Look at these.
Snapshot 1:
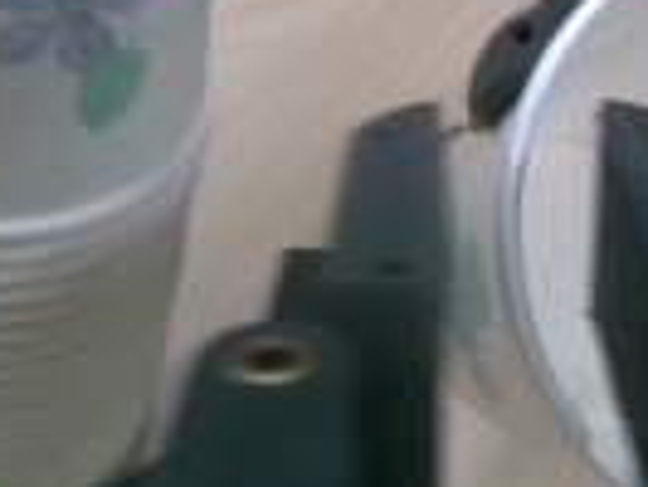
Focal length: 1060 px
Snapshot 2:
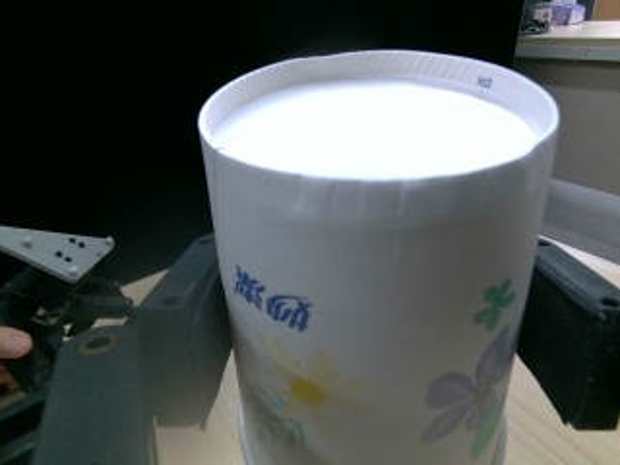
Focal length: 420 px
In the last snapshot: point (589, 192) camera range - 1.51 meters
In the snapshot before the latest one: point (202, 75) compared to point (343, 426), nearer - point (343, 426)
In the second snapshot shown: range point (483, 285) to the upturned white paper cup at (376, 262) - 0.02 meters
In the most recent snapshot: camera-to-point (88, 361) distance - 0.06 meters
